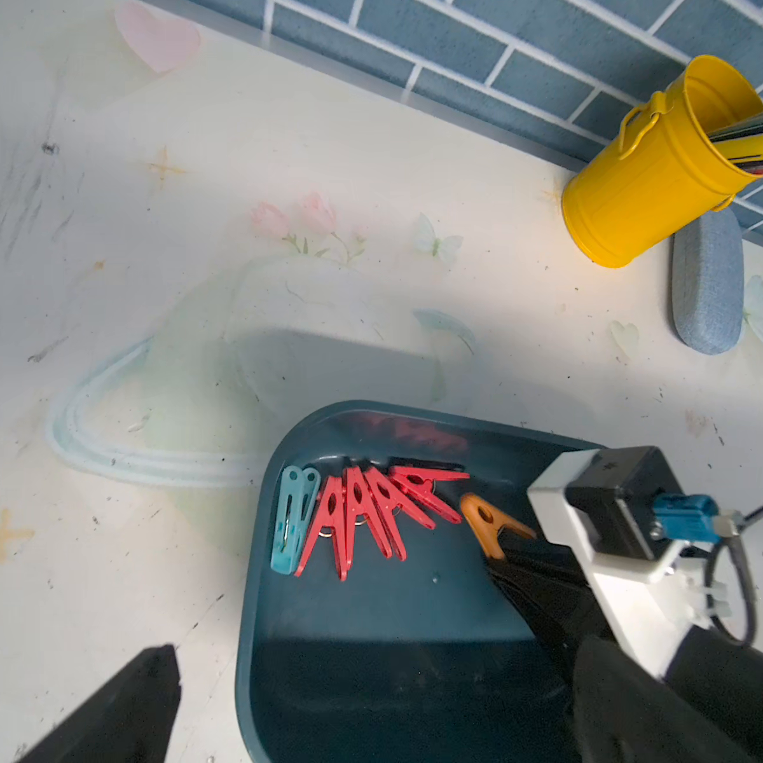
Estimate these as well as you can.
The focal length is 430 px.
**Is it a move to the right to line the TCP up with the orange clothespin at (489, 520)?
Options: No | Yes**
Yes

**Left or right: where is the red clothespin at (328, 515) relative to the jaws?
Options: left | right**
left

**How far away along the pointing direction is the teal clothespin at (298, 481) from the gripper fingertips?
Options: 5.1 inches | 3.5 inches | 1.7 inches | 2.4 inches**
5.1 inches

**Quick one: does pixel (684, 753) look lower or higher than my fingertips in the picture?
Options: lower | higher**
lower

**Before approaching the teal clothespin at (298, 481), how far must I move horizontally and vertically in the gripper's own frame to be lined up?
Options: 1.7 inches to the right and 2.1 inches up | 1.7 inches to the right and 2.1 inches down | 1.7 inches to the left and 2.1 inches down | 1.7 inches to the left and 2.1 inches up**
1.7 inches to the left and 2.1 inches down

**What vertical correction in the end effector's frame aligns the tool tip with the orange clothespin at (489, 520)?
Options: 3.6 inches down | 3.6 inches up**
3.6 inches down

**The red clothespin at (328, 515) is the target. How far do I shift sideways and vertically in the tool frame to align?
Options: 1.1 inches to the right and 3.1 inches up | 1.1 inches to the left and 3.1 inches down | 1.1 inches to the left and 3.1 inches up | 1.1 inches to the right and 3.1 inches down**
1.1 inches to the left and 3.1 inches down

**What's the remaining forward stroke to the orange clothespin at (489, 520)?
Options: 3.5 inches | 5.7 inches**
5.7 inches

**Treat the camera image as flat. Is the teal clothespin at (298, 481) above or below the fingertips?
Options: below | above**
above

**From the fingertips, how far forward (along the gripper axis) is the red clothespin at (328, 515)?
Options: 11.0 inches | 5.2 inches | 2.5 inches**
5.2 inches

